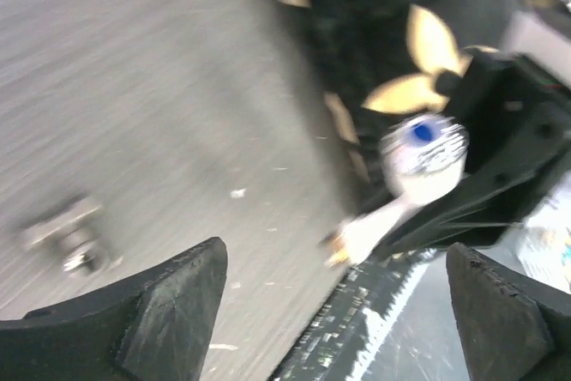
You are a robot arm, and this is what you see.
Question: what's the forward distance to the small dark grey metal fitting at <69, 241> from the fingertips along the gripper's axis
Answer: 8.7cm

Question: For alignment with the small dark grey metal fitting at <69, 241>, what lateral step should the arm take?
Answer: left 22.3cm

